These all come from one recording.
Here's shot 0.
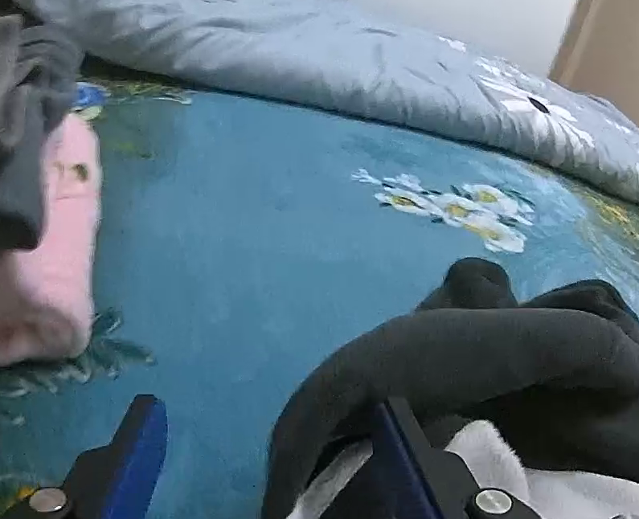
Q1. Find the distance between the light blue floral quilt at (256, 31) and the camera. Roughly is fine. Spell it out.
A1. Sixty-four centimetres

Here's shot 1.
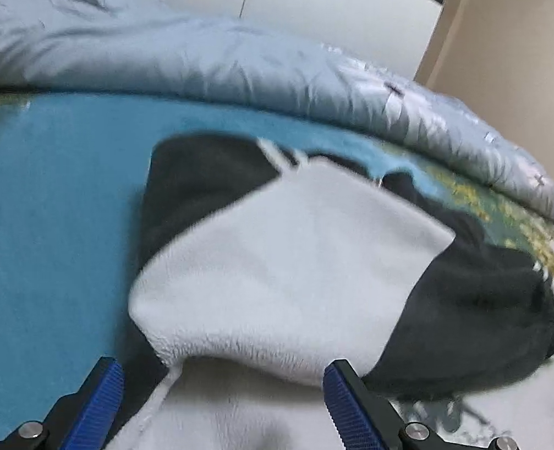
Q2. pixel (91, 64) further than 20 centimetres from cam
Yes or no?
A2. Yes

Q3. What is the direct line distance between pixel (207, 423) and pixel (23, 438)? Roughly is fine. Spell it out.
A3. Eight centimetres

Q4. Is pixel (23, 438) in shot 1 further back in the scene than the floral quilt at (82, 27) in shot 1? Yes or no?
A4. No

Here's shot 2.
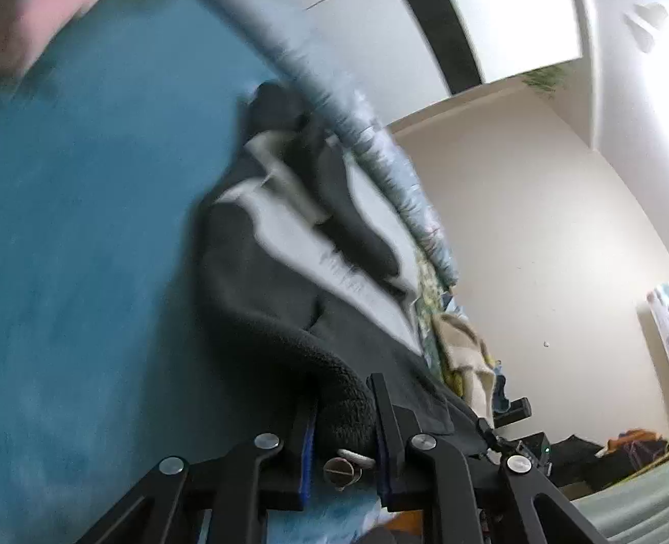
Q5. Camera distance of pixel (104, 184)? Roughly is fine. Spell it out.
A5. Sixteen centimetres

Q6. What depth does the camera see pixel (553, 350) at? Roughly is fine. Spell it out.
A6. One hundred eighty-six centimetres

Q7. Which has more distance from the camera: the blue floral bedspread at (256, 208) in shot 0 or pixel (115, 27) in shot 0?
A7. Pixel (115, 27) in shot 0

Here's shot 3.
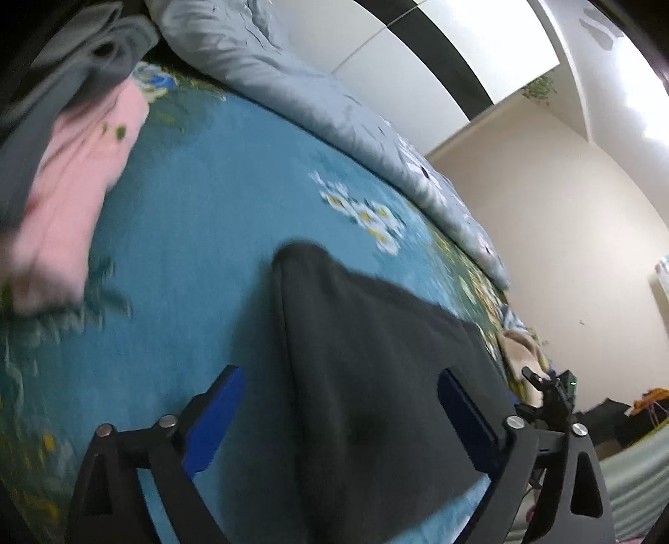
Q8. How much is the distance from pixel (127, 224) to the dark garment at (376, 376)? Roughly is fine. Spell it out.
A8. Twenty-one centimetres

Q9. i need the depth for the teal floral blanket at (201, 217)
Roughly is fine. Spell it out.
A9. Nineteen centimetres

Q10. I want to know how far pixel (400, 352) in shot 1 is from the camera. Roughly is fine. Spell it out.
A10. Sixteen centimetres

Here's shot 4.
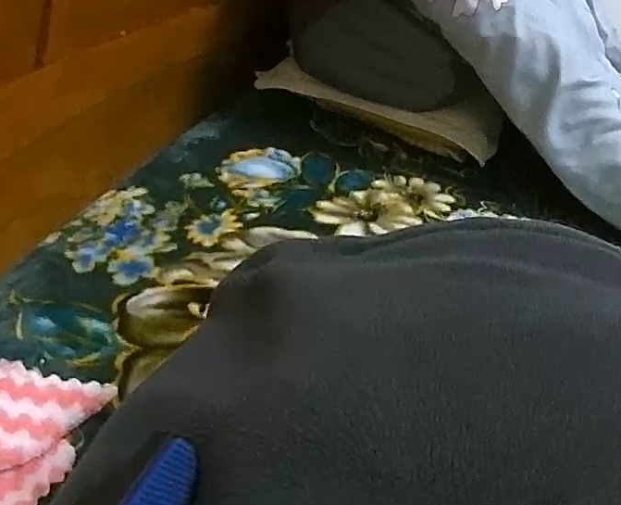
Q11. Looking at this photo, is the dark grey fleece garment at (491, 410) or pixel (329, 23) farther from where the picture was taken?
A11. Pixel (329, 23)

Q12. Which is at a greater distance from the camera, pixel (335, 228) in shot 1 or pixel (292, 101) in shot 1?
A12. Pixel (292, 101) in shot 1

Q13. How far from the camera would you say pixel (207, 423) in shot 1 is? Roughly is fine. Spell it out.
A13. Twelve centimetres

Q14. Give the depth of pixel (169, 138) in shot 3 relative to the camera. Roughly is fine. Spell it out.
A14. Nineteen centimetres

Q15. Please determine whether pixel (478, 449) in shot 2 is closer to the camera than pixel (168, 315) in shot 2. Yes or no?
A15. No

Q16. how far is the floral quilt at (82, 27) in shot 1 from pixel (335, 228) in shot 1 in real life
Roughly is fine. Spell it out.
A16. Forty-eight centimetres

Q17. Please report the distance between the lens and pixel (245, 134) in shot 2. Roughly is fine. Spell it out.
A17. Thirty-five centimetres

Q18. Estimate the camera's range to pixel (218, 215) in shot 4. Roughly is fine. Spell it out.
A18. Forty-five centimetres

